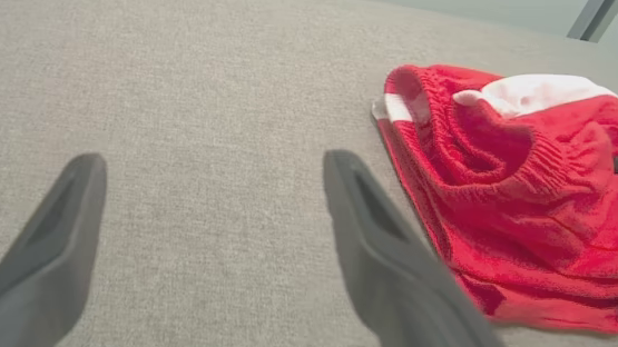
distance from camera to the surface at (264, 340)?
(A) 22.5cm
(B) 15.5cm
(A) 22.5cm
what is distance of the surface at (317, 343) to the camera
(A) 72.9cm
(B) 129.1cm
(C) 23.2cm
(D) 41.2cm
(C) 23.2cm
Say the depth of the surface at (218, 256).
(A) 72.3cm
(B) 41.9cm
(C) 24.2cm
(C) 24.2cm
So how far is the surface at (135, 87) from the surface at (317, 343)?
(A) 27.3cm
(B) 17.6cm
(B) 17.6cm
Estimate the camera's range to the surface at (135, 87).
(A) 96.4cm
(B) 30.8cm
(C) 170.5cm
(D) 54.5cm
(B) 30.8cm
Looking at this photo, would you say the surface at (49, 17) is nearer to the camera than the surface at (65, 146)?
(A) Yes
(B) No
(B) No
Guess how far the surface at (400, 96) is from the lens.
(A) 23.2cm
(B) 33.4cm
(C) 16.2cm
(B) 33.4cm
